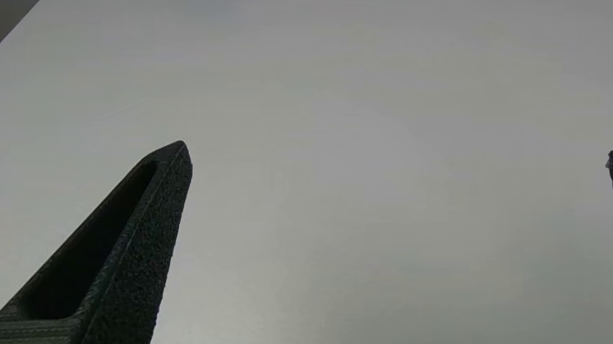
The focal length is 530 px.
pixel (444, 94) vs pixel (352, 286) nearer	pixel (352, 286)
depth at pixel (29, 106) (inches)	15.7
range delta pixel (385, 61) minus pixel (46, 201) (inches)	2.4
